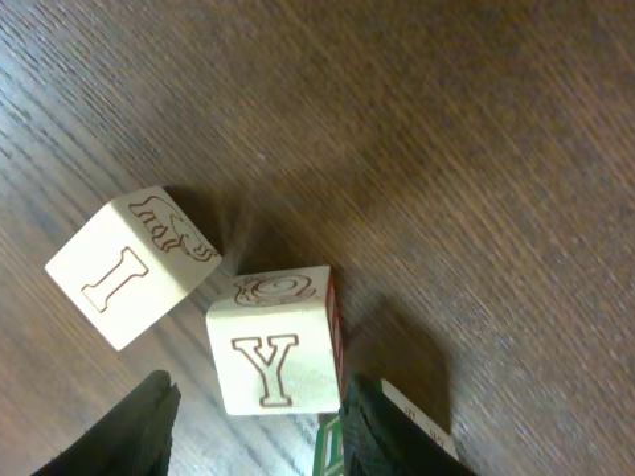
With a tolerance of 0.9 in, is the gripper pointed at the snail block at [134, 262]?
Nope.
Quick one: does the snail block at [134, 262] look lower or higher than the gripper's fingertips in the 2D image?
Higher.
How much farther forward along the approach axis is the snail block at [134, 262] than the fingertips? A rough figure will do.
Approximately 1 in.
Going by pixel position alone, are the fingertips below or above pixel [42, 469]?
Above.
